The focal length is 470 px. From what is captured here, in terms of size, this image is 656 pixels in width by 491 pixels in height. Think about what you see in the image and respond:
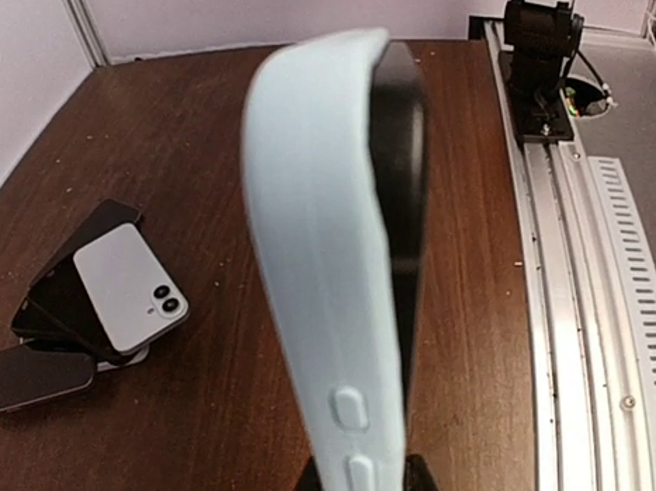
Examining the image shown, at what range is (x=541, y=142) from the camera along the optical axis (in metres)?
0.479

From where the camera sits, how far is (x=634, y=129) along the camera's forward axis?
47.4 cm

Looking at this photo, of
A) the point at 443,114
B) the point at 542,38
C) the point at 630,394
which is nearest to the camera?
the point at 630,394

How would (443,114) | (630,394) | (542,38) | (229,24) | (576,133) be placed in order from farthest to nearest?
1. (229,24)
2. (443,114)
3. (576,133)
4. (542,38)
5. (630,394)

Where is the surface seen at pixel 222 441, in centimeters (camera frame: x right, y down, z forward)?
(-8.2, 14.9, 33.4)

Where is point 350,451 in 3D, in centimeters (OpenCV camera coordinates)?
(0.2, 2.4, 5.2)

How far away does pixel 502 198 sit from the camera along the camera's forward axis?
0.441 m

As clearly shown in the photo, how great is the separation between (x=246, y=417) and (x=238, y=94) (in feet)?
1.473

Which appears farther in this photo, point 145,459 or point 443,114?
point 443,114

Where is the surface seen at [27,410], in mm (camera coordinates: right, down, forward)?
(-284, 155, 367)

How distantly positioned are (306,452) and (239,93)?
0.486 meters

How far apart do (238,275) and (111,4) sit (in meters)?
0.655

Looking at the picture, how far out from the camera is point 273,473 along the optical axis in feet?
1.030

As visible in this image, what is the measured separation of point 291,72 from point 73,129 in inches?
29.62

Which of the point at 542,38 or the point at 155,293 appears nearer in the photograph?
the point at 155,293

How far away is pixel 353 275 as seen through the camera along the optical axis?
40 millimetres

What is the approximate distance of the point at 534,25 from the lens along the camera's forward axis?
422 millimetres

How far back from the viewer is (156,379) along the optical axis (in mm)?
375

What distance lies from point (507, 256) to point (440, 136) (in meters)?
0.177

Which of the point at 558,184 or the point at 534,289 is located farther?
the point at 558,184

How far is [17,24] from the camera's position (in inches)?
24.16

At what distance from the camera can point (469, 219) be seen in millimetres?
431

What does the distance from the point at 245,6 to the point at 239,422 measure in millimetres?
664
